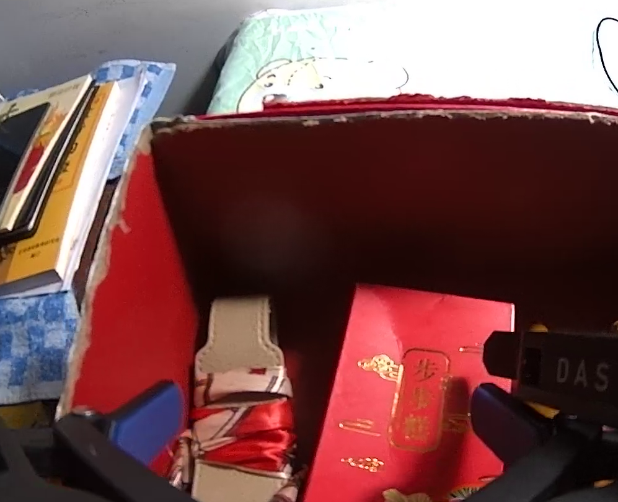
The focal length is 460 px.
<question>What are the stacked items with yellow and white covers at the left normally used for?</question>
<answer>reading</answer>
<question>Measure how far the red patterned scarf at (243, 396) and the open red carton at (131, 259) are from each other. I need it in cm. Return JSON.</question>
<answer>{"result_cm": 8.7}</answer>
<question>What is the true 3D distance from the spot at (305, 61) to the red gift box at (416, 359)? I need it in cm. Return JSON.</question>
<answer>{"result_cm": 35.0}</answer>
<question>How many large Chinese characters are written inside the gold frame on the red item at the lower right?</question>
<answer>three</answer>
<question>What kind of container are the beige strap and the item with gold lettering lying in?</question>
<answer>box</answer>
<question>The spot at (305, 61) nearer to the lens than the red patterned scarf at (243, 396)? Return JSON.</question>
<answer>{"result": false}</answer>
